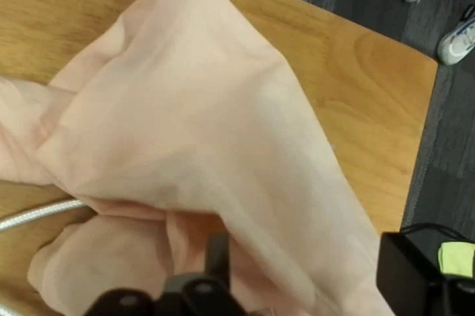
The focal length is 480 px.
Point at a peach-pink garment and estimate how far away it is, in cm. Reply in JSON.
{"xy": [169, 130], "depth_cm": 26.5}
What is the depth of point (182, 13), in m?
0.278
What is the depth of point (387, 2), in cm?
159.0
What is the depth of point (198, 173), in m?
0.241
